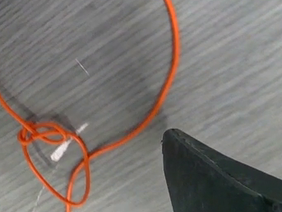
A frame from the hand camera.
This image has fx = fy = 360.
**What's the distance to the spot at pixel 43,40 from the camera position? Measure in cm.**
13.4 cm

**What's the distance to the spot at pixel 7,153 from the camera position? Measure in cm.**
15.4 cm

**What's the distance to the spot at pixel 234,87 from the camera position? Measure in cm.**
15.8 cm

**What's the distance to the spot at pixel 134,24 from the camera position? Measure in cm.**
13.7 cm

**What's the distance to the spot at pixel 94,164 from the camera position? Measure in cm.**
16.4 cm

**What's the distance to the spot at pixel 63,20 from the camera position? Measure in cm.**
13.1 cm

